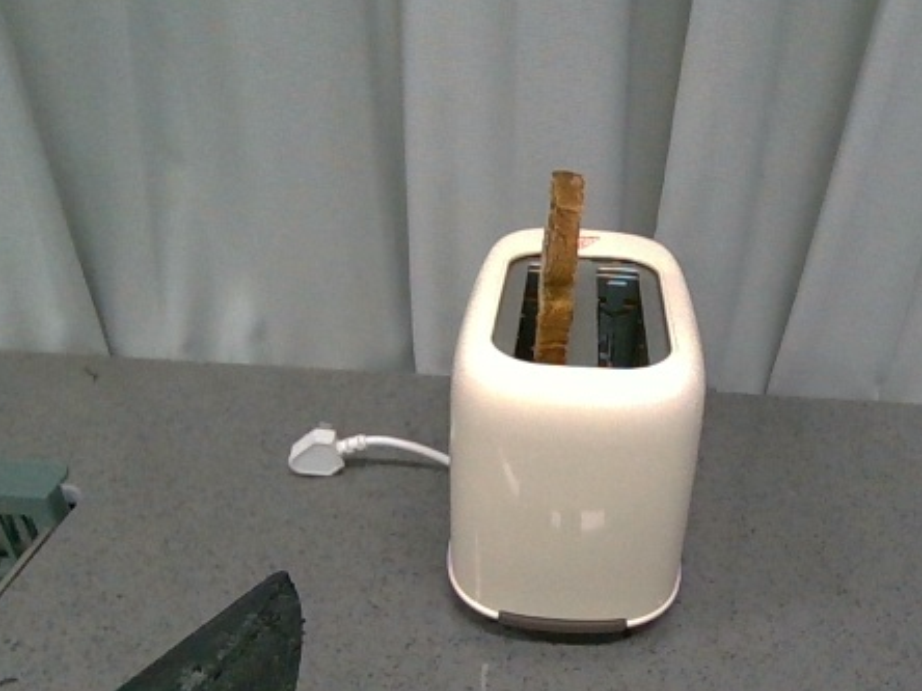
Q: Give the along-axis distance from the fingertip plane to the toaster at pixel x=578, y=443.
A: I'd say 26.0 centimeters.
Q: how much to nudge the hand left or right for the toaster at pixel x=578, y=443
A: Around 0.3 centimeters left.
